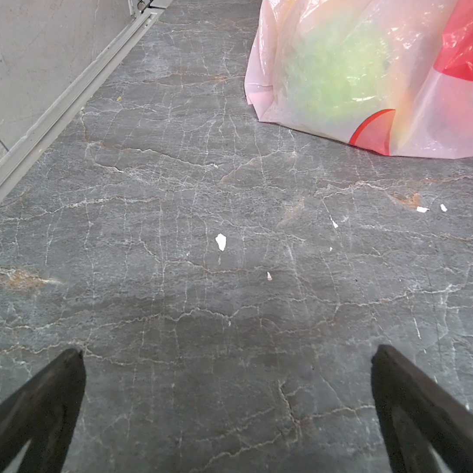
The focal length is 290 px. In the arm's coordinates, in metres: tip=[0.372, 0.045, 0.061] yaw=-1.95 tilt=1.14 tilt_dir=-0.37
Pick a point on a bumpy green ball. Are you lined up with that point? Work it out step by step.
Bumpy green ball: pixel (334, 60)
Spot straight below the gripper: (227, 395)
Gap right in the picture ≈ 0.068 m
Gap up in the picture ≈ 0.157 m
Picture right, in the arm's axes = (cos(yaw), sin(yaw)) = (cos(-1.95), sin(-1.95)) = (-0.370, -0.929)
Picture up, in the arm's axes = (-sin(yaw), cos(yaw)) = (0.929, -0.370)
Move = gap right × picture right + gap up × picture up = 0.068 × (-0.370, -0.929) + 0.157 × (0.929, -0.370) = (0.121, -0.121) m
Goal = tip + move = (0.372, 0.045) + (0.121, -0.121) = (0.493, -0.076) m
Distance to move = √(0.121² + (-0.121)²) = 0.171 m
Lined up (within 0.02 m)? 0.171 ≥ 0.02, so no
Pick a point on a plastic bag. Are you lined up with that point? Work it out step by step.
Plastic bag: pixel (430, 55)
Spot straight below the gripper: (227, 395)
Gap right in the picture ≈ 0.115 m
Gap up in the picture ≈ 0.142 m
Picture right, in the arm's axes = (cos(yaw), sin(yaw)) = (cos(-1.95), sin(-1.95)) = (-0.370, -0.929)
Picture up, in the arm's axes = (-sin(yaw), cos(yaw)) = (0.929, -0.370)
Move = gap right × picture right + gap up × picture up = 0.115 × (-0.370, -0.929) + 0.142 × (0.929, -0.370) = (0.089, -0.159) m
Goal = tip + move = (0.372, 0.045) + (0.089, -0.159) = (0.461, -0.114) m
Distance to move = √(0.089² + (-0.159)²) = 0.182 m
Lined up (within 0.02 m)? 0.182 ≥ 0.02, so no
